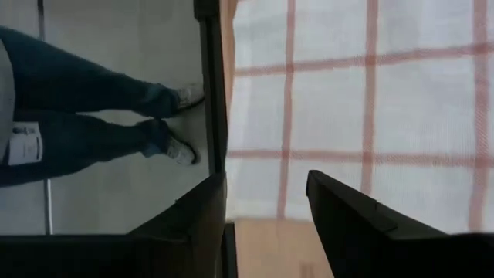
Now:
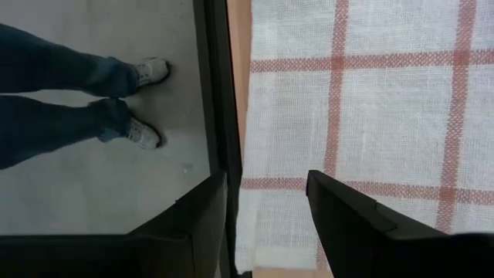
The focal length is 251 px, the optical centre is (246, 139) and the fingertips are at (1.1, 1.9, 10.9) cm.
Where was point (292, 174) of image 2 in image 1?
[262, 147]
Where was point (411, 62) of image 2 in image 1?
[337, 65]
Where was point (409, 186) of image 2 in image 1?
[341, 153]
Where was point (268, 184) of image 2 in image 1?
[246, 154]
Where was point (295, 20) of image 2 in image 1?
[261, 38]
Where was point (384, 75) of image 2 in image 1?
[320, 75]
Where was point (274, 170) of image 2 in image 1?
[249, 144]
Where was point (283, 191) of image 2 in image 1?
[255, 159]
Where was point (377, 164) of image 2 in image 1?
[318, 137]
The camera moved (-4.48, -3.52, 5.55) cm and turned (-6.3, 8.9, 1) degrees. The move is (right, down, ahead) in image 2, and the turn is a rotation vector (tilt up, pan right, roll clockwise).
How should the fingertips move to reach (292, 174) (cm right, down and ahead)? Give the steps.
Match in image 1: (262, 147)
Lens distortion: small
With the camera's turn undone = (262, 147) rotated by (6.3, -8.9, -1) degrees = (223, 119)
Shift in x = 223 - 292 = -69 px
Pixels from centre = 223 - 246 = -23 px
Depth = (focal length * move right - pixels from centre * move ahead) / shift = (251 * (-4.48) - (-23) * 5.55) / (-69) = (-1124.48 - (-127.65)) / (-69) = -996.83 / (-69) = 14.4 cm
Right of the camera = (x - centre x) * depth / focal length = (292 - 246) * 14.4 / 251 = 2.6 cm
Down from the camera = (y - centre y) * depth / focal length = (174 - 139) * 14.4 / 251 = 2.0 cm
From the fingertips = (right, down, depth) - fingertips = (2.6, 2.0, 14.4) - (1.1, 1.9, 10.9) = (1.5, 0.1, 3.5) cm
Between the fingers? no
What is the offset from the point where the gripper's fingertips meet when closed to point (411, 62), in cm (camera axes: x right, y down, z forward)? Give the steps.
Match in image 1: (337, 65)
Lens distortion: small
With the camera's turn undone = (337, 65) rotated by (6.3, -8.9, -1) degrees = (296, 37)
Shift in x = 296 - 411 = -115 px
Pixels from centre = 296 - 246 = 50 px
Depth = (focal length * move right - pixels from centre * move ahead) / shift = (251 * (-4.48) - 50 * 5.55) / (-115) = (-1124.48 - 277.5) / (-115) = -1401.98 / (-115) = 12.2 cm
Right of the camera ≈ 8.2 cm
Down from the camera ≈ -3.8 cm
From the fingertips = (right, down, depth) - fingertips = (8.2, -3.8, 12.2) - (1.1, 1.9, 10.9) = (7.1, -5.7, 1.3) cm
Between the fingers? no
